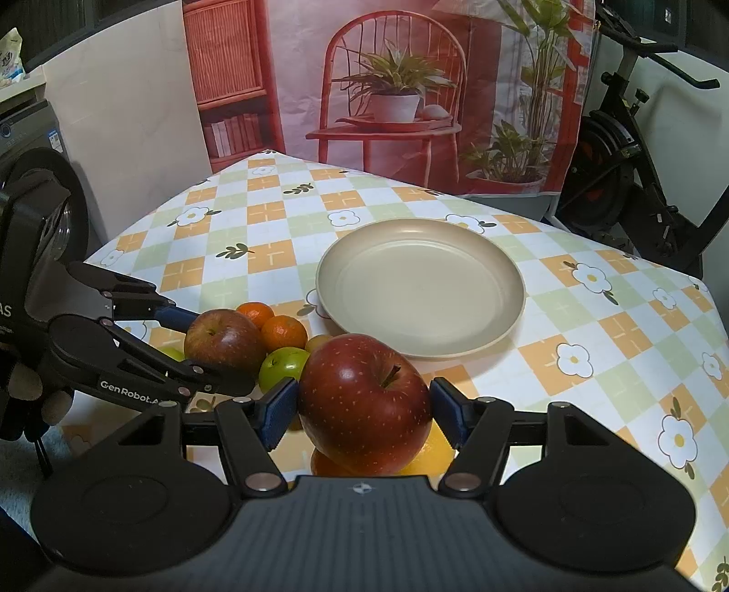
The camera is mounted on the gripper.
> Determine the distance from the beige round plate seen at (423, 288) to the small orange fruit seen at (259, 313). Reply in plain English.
That's roughly 15.6 cm.
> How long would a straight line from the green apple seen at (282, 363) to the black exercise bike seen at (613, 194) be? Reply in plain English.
It's about 128.7 cm.
